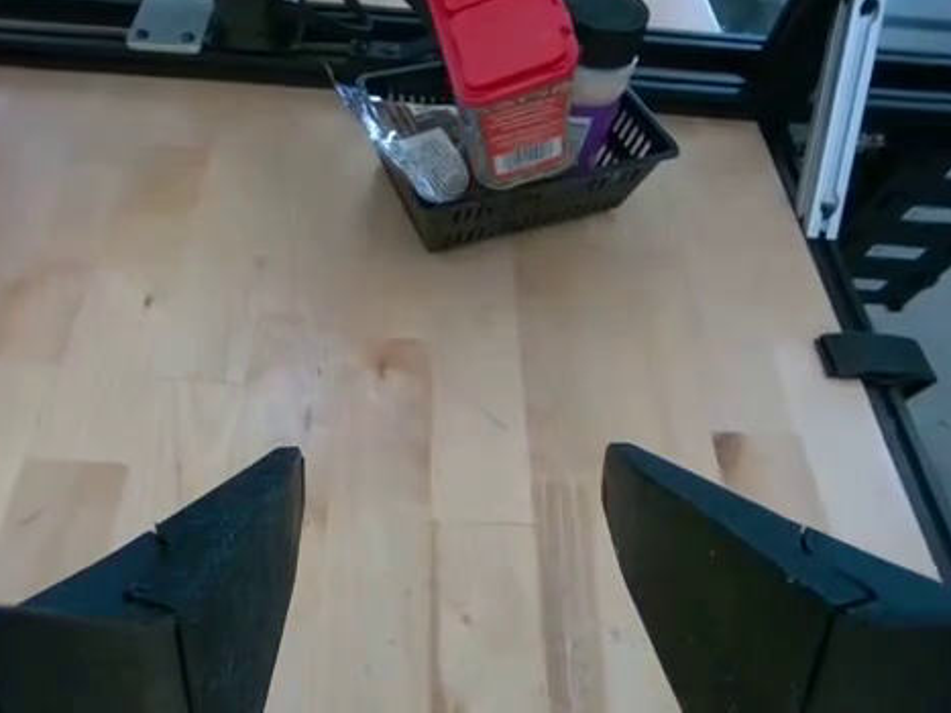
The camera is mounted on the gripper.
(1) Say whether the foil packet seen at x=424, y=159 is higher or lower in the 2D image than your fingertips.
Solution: The foil packet seen at x=424, y=159 is higher in the 2D image.
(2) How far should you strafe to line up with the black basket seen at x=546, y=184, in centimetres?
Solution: To be in line with the black basket seen at x=546, y=184, the fingertips should slide 7.4 centimetres to the right.
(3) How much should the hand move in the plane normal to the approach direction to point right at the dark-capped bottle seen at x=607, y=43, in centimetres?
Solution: In the tool frame, pointing the fingers straight at the dark-capped bottle seen at x=607, y=43 calls for a shift of 9.3 centimetres to the right and 8.7 centimetres up.
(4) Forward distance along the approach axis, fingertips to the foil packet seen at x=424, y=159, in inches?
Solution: The remaining forward travel before the fingers are even with the foil packet seen at x=424, y=159 is 10.4 inches.
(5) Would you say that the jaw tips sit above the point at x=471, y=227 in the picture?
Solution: No.
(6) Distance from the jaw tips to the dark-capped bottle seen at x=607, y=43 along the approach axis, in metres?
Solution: The remaining forward travel before the fingers are even with the dark-capped bottle seen at x=607, y=43 is 0.247 metres.
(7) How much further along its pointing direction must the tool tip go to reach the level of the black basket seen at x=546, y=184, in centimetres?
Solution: Only counting the approach direction, the black basket seen at x=546, y=184 is forward of the fingertip plane by 26.9 centimetres.
